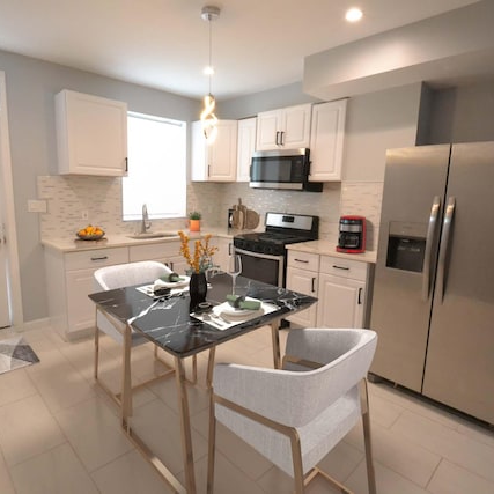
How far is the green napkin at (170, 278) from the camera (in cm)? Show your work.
Endpoints: (158, 278), (184, 278)
Physical size: about 17.7 cm
Size in the image = 184 - 158 = 26 px
Focal length: about 340 px
Depth = focal length * physical size / size in the image = 340 * 17.7 / 26 = 231.5 cm
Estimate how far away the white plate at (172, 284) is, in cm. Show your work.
Endpoints: (153, 283), (189, 281)
Physical size: about 23.5 cm
Size in the image = sqrt((189 - 153)^2 + (283 - 281)^2) = 36 px
Depth = focal length * physical size / size in the image = 340 * 23.5 / 36 = 221.9 cm
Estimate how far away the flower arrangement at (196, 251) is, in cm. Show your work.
Endpoints: (179, 231), (207, 269)
Physical size: about 25.7 cm
Size in the image = sqrt((207 - 179)^2 + (269 - 231)^2) = 47 px
Depth = focal length * physical size / size in the image = 340 * 25.7 / 47 = 185.9 cm
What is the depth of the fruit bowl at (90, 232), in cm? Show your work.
Endpoints: (76, 233), (105, 233)
Physical size: about 29.1 cm
Size in the image = 105 - 76 = 29 px
Depth = focal length * physical size / size in the image = 340 * 29.1 / 29 = 341.2 cm
